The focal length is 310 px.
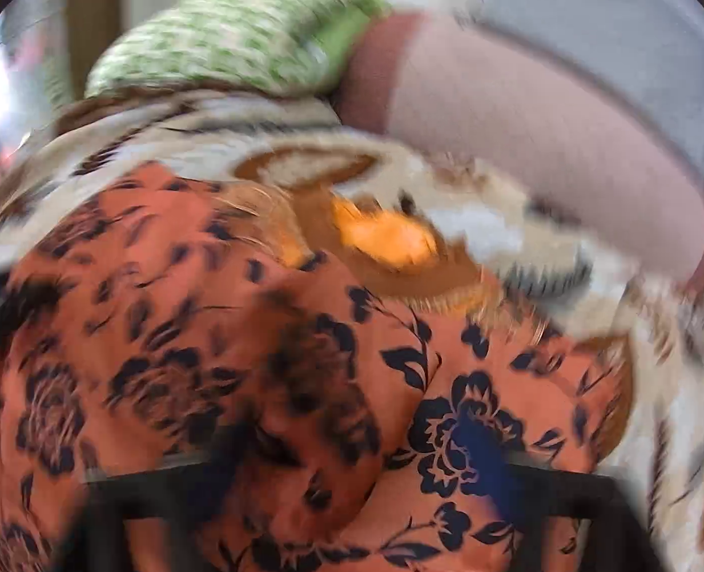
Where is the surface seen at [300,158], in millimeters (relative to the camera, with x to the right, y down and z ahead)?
(-51, -130, 294)

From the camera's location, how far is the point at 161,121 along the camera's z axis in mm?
314

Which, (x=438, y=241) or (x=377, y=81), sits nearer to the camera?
(x=438, y=241)

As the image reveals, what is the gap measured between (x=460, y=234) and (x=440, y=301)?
8.8cm

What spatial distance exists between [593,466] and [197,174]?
0.39 metres

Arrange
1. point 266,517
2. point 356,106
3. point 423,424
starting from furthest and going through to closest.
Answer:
point 356,106 → point 423,424 → point 266,517

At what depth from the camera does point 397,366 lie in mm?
147

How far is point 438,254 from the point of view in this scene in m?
0.21

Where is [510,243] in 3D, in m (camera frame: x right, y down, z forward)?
(0.144, -0.041, 0.256)

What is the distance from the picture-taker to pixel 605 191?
1.086 ft

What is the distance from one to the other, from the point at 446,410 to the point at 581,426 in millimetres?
101

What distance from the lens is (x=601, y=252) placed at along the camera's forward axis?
289 mm

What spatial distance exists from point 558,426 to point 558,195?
1.140 ft

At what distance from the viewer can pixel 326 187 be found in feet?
0.87

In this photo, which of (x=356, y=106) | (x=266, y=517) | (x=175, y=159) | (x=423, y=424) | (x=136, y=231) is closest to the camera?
(x=266, y=517)

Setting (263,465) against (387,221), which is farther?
(387,221)

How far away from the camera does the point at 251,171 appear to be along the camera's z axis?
0.27 meters

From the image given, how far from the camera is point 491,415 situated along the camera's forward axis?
0.15 meters

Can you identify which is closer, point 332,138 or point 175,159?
point 175,159

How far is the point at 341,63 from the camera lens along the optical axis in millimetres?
373

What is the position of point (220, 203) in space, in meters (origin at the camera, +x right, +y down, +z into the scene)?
(-0.098, -0.063, 0.211)

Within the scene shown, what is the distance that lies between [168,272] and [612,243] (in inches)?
19.32

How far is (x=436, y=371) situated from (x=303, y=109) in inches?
14.74
